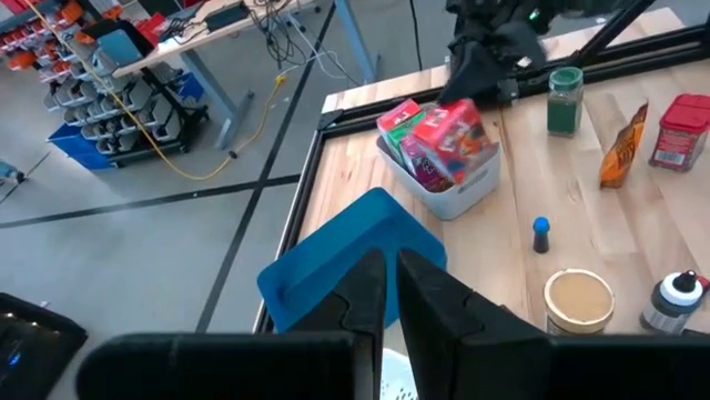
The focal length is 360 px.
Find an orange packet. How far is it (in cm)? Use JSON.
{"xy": [617, 161], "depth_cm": 48.2}
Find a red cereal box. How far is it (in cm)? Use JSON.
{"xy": [449, 133], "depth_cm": 46.6}
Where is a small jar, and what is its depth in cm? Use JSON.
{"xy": [566, 93], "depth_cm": 54.3}
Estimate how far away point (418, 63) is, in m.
2.50
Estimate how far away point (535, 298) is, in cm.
46.4
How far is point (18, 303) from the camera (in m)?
1.80
